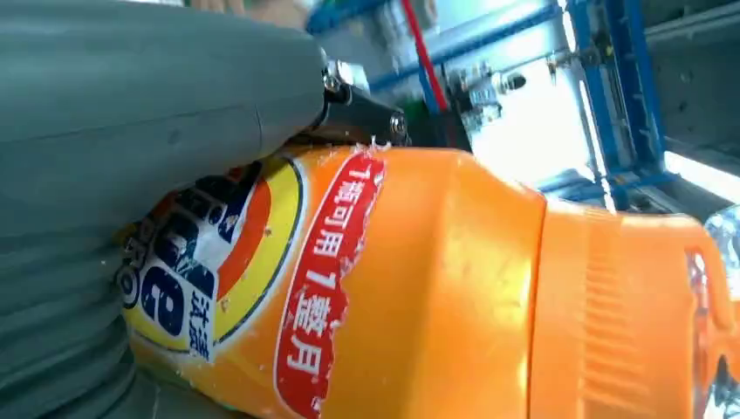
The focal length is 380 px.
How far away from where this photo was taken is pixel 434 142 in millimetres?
1871

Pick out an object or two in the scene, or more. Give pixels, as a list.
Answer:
- orange bottle [420, 289]
